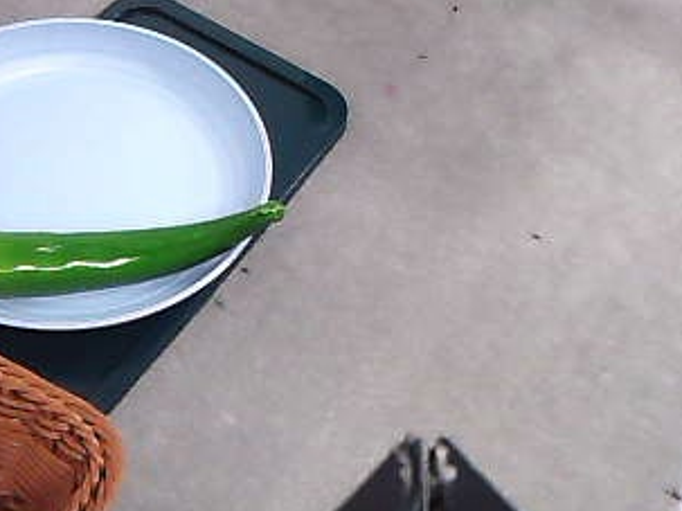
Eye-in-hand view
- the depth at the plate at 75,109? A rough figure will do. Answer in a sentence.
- In camera coordinates, the plate at 75,109 has a depth of 59 cm.
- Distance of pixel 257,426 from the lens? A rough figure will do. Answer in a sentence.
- The distance from the camera to pixel 257,426 is 50 cm.
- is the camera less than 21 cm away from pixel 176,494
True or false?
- False
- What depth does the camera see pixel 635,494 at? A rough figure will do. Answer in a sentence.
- Pixel 635,494 lies at roughly 49 cm from the camera.
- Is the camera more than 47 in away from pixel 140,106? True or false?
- False
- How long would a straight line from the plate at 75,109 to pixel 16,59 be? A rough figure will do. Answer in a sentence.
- Pixel 16,59 lies at a distance from the plate at 75,109 of about 4 cm.
